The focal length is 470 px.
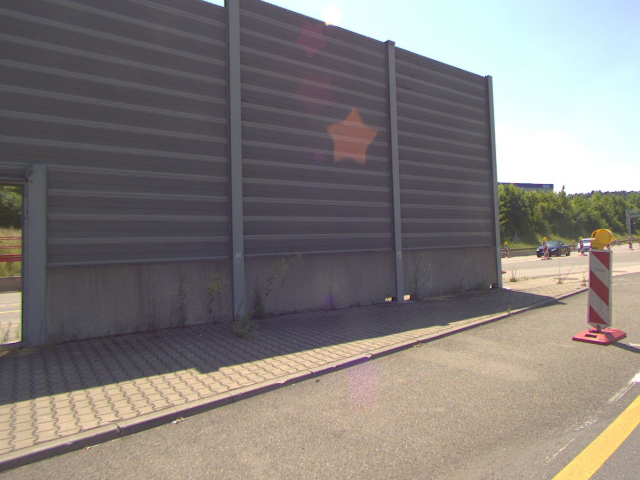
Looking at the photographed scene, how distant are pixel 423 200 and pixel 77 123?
7497mm

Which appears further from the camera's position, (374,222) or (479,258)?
(479,258)

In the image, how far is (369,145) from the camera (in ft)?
33.4

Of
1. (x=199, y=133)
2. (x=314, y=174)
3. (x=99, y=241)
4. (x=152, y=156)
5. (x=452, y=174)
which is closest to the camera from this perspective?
(x=99, y=241)

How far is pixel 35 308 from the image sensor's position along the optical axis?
6.23 m

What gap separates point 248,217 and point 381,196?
3.39 metres

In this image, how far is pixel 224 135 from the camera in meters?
8.05

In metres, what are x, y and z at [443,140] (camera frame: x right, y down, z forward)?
(3.17, -2.43, 11.78)

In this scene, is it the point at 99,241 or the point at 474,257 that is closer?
the point at 99,241

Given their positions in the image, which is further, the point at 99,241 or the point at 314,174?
the point at 314,174

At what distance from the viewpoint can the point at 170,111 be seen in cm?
750

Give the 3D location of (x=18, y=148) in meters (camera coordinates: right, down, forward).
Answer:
(-4.04, -1.18, 6.21)

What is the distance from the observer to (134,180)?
7.13 metres

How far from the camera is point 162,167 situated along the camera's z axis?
739 cm

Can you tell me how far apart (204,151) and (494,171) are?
28.0ft

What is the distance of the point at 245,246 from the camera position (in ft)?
27.1

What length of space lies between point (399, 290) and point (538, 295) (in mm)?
3174

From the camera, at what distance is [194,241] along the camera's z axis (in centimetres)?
767

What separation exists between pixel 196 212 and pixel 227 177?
818 millimetres

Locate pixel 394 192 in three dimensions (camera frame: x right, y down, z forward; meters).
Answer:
(1.70, -1.04, 10.51)

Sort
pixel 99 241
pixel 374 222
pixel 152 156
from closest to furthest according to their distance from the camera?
pixel 99 241
pixel 152 156
pixel 374 222

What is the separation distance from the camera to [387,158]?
10499mm

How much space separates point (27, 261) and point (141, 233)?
153 centimetres
